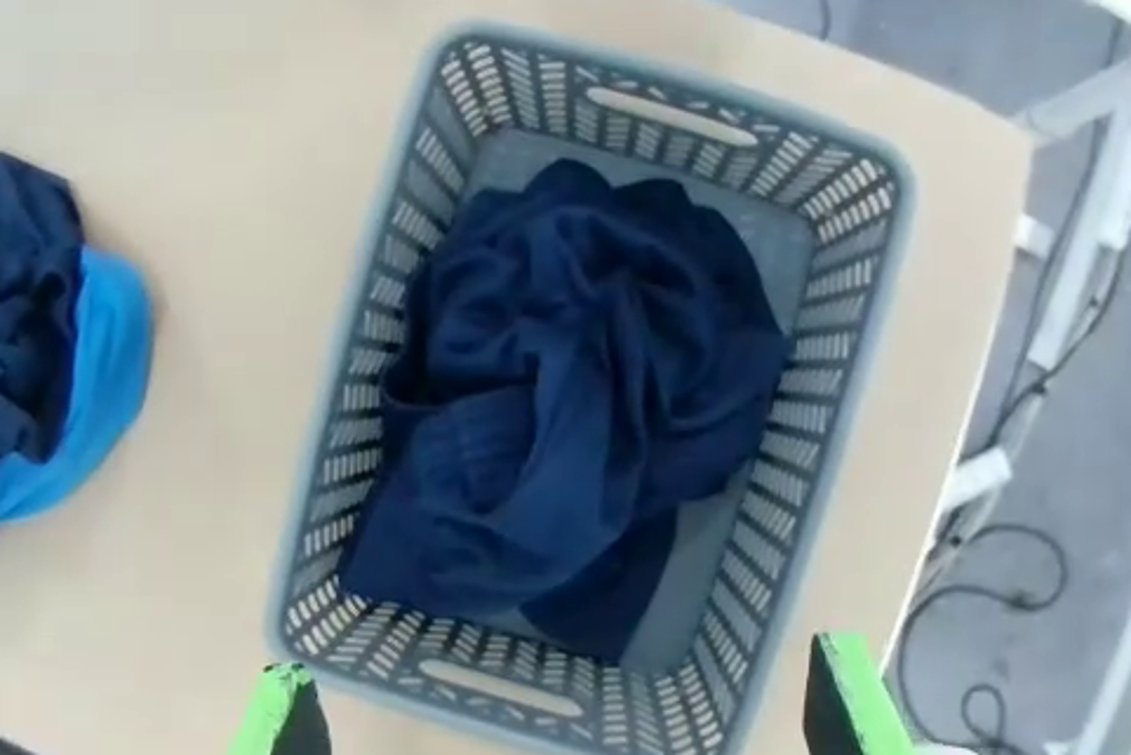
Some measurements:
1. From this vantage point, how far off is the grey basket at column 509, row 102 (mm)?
424 mm
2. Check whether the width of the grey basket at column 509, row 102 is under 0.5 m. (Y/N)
Y
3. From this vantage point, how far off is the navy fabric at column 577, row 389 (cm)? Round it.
38 cm
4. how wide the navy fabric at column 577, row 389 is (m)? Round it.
0.19 m
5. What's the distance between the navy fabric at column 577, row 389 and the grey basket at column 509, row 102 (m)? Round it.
0.17 m
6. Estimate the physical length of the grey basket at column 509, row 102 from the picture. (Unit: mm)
317 mm
